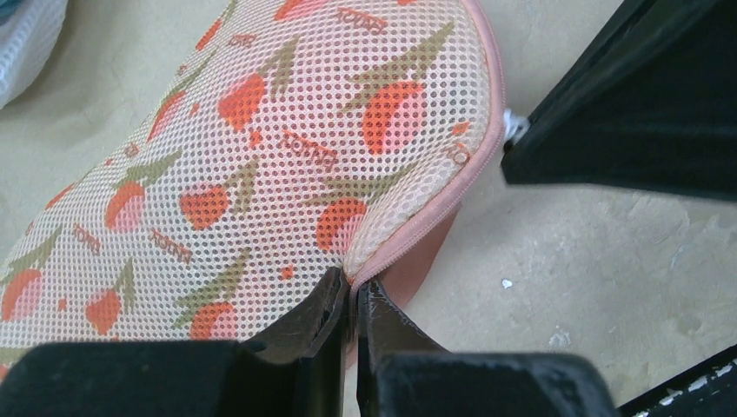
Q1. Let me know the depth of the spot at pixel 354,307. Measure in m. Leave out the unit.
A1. 0.125

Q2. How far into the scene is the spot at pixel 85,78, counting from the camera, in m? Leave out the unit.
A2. 0.219

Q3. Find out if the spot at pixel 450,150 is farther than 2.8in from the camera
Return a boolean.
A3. true

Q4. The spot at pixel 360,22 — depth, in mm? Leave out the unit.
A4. 157

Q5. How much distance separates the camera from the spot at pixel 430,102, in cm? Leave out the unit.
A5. 14.8

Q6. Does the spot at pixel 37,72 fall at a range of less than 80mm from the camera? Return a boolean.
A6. false

